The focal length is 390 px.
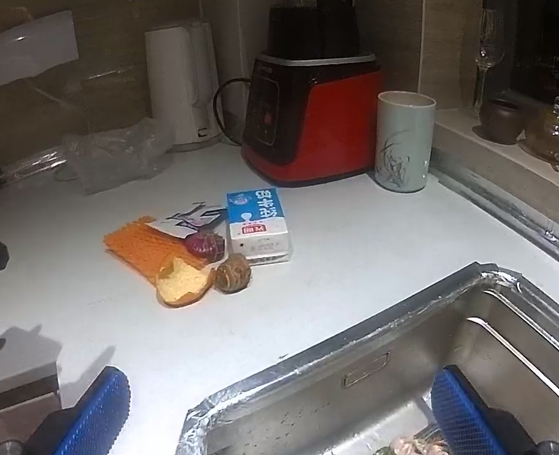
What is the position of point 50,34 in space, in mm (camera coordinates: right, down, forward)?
(-446, -391, 605)

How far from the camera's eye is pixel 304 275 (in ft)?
1.40

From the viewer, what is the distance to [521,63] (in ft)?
1.79

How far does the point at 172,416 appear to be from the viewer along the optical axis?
0.28 meters

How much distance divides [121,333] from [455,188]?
509mm

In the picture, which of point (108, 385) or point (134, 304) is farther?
point (134, 304)

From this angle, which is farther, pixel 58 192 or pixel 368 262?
pixel 58 192

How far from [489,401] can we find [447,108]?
49.2cm

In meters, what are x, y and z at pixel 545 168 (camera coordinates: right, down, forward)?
(0.365, -0.090, 0.445)

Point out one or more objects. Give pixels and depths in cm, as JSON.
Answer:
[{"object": "steel sink", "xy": [503, 373], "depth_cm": 41.7}]

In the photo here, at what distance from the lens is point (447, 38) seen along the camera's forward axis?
0.56 meters

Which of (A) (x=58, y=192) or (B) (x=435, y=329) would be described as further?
(A) (x=58, y=192)

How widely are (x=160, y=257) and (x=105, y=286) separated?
0.08m

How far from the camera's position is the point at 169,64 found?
2.162 feet

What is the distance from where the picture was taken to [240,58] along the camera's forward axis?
0.68 metres

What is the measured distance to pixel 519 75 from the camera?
0.56 m

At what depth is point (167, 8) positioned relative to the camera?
0.73m

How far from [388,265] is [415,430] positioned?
0.751ft
